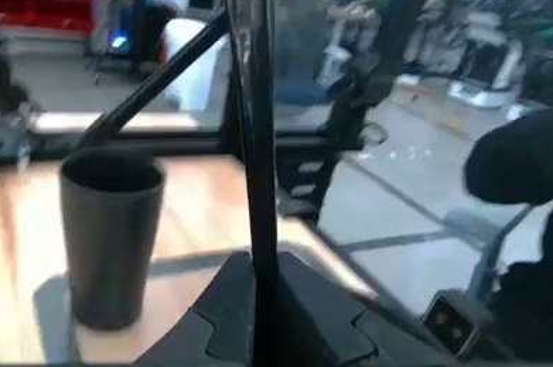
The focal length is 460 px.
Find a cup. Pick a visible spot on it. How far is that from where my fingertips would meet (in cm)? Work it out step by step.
Where the fingertips would meet: at (266, 277), depth ≈ 11.0 cm
Cup: at (111, 242), depth ≈ 32.3 cm
Forward = object depth - fingertip depth = 32.3 - 11.0 = 21.3 cm
Right of the fingertips ≈ -9.0 cm
Down from the fingertips ≈ 1.2 cm
Straight-line distance = √(forward² + right² + down²) = √(21.3² + (-9.0)² + 1.2²) = 23.2 cm
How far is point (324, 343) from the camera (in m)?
0.066
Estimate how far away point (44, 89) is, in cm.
326.8
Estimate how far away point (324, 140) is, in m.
0.816
